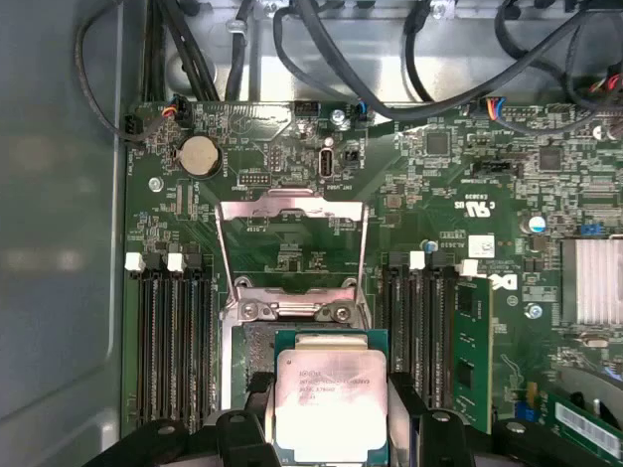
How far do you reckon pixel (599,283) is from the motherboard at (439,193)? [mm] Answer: 88 mm
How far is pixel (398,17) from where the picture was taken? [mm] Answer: 219 mm
